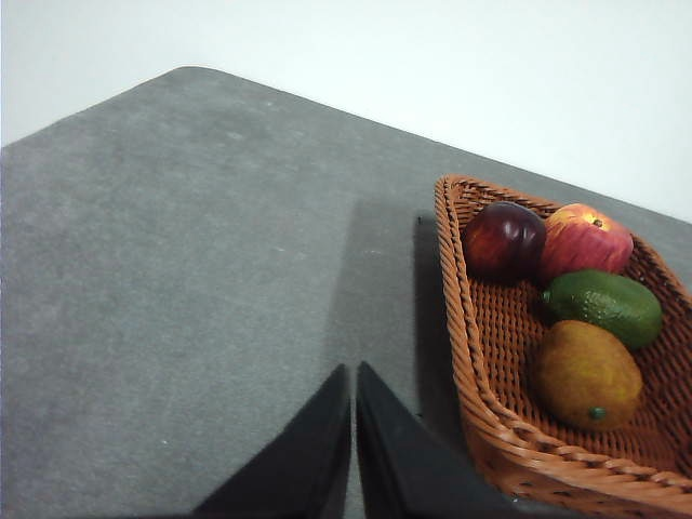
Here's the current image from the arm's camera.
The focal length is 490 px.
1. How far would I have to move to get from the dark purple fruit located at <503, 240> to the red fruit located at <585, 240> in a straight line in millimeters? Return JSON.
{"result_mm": 64}
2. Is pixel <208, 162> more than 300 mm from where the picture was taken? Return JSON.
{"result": true}
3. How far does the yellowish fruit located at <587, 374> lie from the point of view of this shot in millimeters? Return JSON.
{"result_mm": 265}
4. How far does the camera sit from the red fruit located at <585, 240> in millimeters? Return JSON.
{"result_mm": 373}
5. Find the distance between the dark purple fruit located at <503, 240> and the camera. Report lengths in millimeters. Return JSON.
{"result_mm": 367}
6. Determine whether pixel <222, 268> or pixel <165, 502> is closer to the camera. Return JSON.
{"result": "pixel <165, 502>"}
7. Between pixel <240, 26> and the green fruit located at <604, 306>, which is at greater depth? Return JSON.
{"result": "pixel <240, 26>"}
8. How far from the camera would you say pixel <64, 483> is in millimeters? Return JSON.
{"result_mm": 194}
